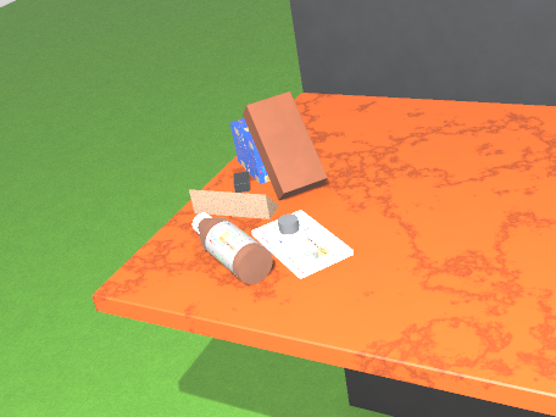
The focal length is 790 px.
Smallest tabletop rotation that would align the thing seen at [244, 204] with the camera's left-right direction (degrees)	22
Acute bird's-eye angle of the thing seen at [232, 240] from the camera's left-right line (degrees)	57
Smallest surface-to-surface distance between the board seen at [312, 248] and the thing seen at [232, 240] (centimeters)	2.2
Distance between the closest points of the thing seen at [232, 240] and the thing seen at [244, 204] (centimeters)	4.8
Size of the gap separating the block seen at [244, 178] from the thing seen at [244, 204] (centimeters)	2.5
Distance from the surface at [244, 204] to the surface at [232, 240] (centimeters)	14.0
